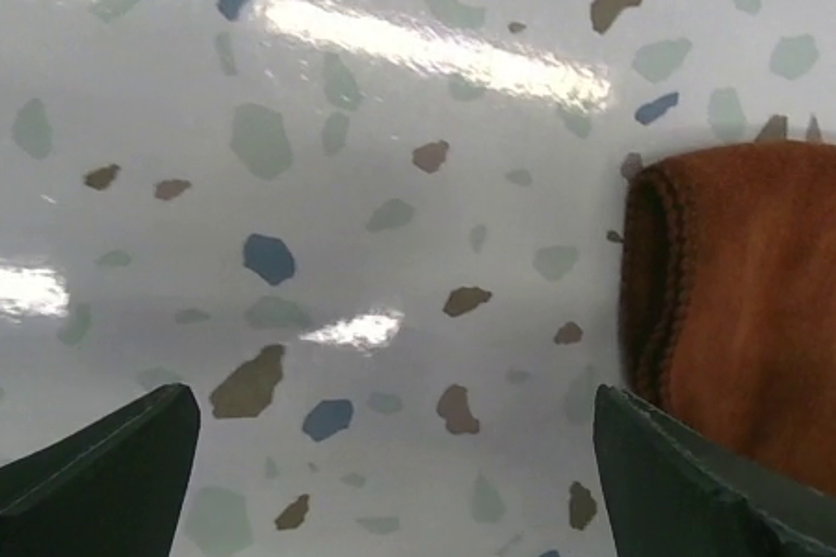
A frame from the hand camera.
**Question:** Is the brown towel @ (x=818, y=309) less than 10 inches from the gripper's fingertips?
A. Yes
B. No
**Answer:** A

